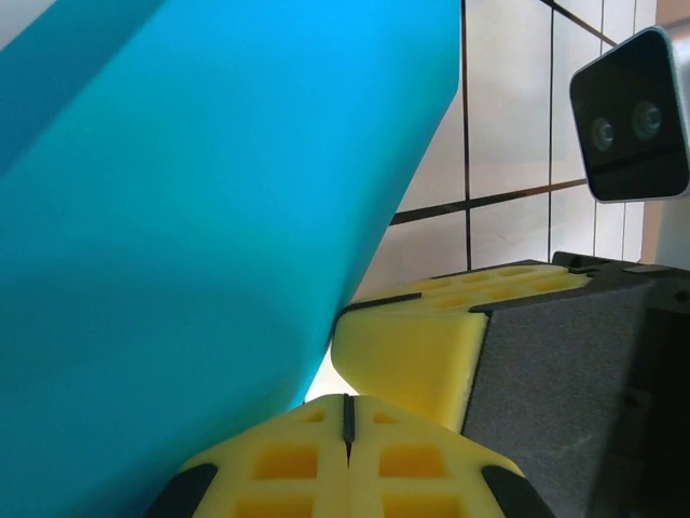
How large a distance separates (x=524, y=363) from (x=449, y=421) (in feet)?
0.065

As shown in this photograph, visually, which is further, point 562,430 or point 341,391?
point 341,391

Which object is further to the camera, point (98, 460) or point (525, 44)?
point (525, 44)

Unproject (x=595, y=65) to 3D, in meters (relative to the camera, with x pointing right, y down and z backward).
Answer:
(0.073, -0.056, -0.121)

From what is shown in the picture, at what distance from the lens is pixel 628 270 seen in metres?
0.105

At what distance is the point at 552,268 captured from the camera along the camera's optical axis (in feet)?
0.407

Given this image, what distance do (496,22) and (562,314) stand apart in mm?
155

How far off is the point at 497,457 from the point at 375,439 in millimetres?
19

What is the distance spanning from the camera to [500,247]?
21.0 cm

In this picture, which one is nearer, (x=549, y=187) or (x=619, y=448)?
(x=619, y=448)

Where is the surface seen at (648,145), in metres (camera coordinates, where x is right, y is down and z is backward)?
(0.081, -0.031, -0.112)

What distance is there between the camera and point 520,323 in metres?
0.088

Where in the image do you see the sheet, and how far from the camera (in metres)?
[194, 216], 0.067 metres

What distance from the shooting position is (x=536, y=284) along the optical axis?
0.349 feet

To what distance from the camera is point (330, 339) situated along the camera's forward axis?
111 millimetres

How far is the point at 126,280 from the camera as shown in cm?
6.1

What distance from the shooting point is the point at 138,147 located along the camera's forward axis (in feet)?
0.199
